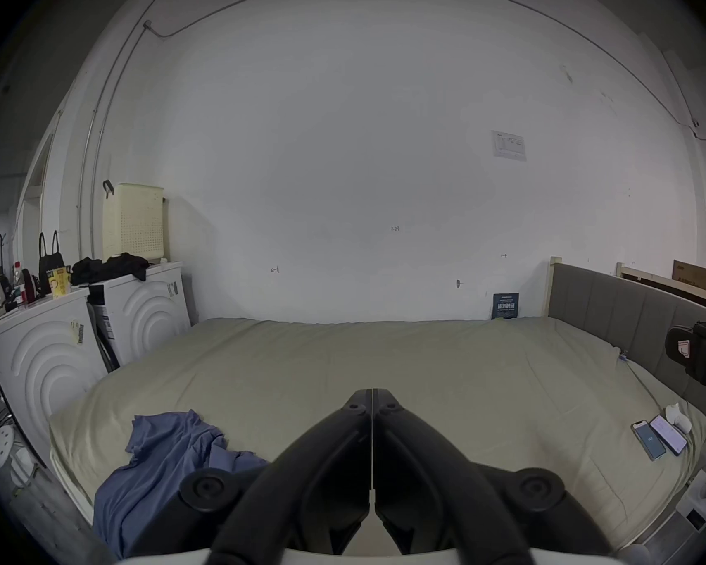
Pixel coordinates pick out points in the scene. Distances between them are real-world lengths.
Going straight from point [309, 389] to point [332, 127] covers 1.202 m.
From where the picture was taken, point [452, 269] is about 1.147 m away.
Depth comparison of point [332, 127] and point [533, 425]: the farther is point [332, 127].
The distance between the lens and point [495, 210] is 1.060 m.
As far as I can tell, point [309, 389] is 0.621 m from the camera.
Seen from the camera, point [365, 151] lies at a depth of 1.074 m.
Relative to the camera, point [416, 218] sits at a depth of 1.117 m.
